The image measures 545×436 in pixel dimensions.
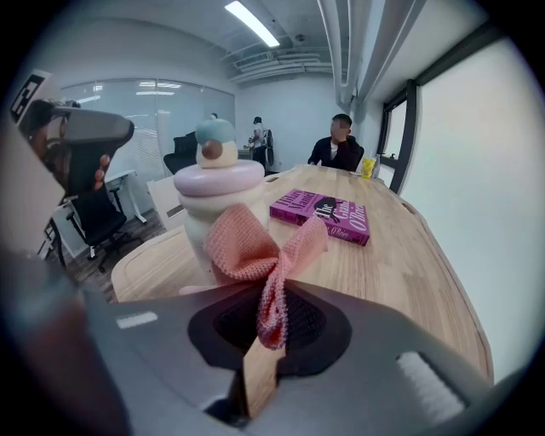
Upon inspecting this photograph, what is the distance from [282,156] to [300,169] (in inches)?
103.57

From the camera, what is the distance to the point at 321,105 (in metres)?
2.290

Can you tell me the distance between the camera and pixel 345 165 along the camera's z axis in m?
1.054

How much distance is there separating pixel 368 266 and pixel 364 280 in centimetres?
3.8

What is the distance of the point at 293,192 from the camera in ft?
1.349

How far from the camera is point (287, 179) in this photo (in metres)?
0.668

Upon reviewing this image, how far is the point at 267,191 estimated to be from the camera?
506mm

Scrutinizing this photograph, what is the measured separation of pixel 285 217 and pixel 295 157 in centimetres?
323.0

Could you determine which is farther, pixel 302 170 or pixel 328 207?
pixel 302 170

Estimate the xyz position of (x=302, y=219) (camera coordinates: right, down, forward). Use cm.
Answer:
(6.5, 1.1, 29.4)

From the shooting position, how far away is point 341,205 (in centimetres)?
34.1

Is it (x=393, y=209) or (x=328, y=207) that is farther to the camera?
(x=393, y=209)

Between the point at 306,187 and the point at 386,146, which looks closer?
the point at 306,187

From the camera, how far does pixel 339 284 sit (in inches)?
6.83

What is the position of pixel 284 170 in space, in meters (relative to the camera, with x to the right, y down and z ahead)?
(0.273, -1.220, 3.433)

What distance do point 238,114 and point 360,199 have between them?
408.3 cm

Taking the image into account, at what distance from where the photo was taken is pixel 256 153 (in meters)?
2.803
